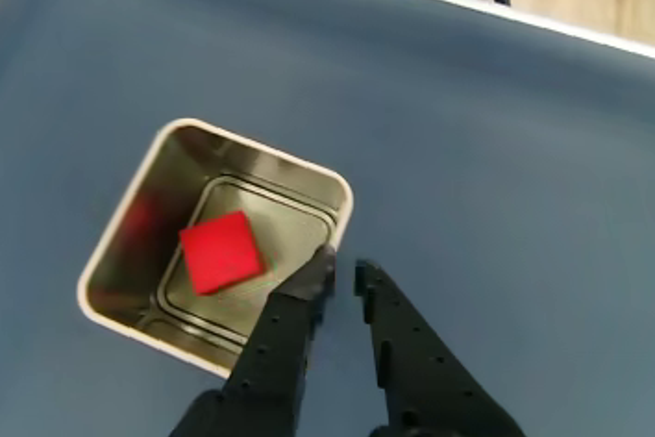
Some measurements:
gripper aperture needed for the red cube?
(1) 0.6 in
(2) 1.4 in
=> (2)
